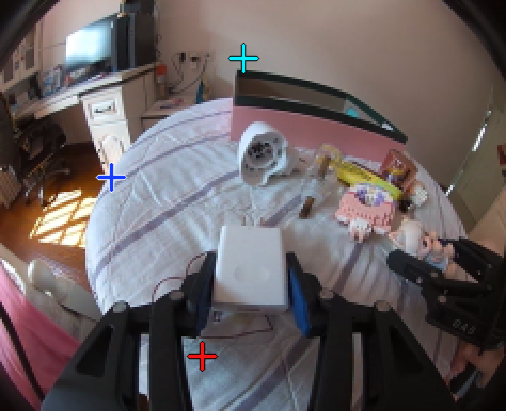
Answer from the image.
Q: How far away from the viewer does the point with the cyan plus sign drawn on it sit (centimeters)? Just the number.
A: 100.1
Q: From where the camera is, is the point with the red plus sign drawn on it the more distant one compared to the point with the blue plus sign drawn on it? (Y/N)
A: N.
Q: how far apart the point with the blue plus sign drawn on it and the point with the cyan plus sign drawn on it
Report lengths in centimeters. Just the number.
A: 127.6
